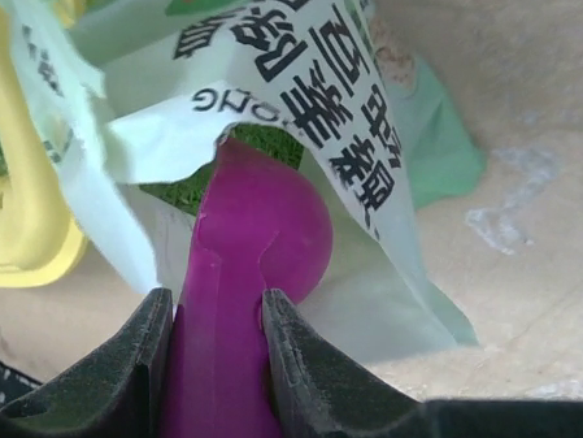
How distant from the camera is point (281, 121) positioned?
0.538ft

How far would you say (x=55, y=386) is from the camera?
0.259ft

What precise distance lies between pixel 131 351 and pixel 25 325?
0.466 meters

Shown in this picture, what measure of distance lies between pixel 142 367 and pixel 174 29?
16.9cm

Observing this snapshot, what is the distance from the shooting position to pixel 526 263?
32.7cm

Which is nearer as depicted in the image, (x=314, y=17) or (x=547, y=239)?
(x=314, y=17)

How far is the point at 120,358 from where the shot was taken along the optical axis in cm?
9.2

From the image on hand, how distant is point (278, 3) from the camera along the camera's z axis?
18.8 centimetres

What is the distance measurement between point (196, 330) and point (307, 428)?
0.059 meters

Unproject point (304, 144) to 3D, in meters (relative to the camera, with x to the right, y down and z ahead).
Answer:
(0.003, -0.023, 0.176)

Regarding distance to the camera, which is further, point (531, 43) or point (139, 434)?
point (531, 43)

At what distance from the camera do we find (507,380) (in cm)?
34.2

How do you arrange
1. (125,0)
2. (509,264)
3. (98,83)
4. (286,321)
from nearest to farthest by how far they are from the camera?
1. (286,321)
2. (98,83)
3. (125,0)
4. (509,264)

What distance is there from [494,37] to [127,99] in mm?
220

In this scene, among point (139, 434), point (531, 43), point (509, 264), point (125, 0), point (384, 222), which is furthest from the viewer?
point (509, 264)

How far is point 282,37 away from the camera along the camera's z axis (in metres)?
0.181

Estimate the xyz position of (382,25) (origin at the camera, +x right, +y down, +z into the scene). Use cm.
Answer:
(4.2, -9.1, 27.6)

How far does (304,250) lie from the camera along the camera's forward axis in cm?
17.8

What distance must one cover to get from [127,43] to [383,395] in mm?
179

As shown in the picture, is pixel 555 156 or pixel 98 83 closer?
pixel 98 83

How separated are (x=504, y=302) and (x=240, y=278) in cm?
23.5

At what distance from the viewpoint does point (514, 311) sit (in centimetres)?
33.3

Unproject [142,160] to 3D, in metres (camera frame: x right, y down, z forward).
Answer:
(-0.042, -0.016, 0.156)
